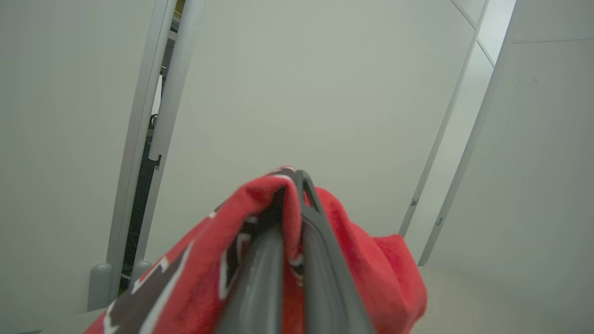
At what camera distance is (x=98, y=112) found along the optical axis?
0.407 m

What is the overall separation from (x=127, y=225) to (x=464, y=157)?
1.156 meters

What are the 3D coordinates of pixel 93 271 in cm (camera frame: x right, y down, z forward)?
(-44.1, 23.4, 47.7)

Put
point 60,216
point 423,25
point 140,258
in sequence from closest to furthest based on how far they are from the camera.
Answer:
point 60,216
point 140,258
point 423,25

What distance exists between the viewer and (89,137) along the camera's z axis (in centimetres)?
41.1

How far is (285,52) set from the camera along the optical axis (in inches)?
21.90

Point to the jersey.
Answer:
[185, 283]

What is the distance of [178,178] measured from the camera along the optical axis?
519 mm

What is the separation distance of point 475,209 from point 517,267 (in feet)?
0.726

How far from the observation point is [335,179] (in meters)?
0.783

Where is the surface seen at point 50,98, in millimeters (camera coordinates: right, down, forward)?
(-415, -113, 366)

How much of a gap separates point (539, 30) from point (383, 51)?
1.998ft

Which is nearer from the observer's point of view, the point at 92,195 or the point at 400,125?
the point at 92,195

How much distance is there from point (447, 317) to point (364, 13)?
30.53 inches

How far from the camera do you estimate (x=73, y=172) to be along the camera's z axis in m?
0.412

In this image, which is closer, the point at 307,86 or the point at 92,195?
the point at 92,195

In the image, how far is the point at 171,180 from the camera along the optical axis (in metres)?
0.513

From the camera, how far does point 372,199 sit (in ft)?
3.074
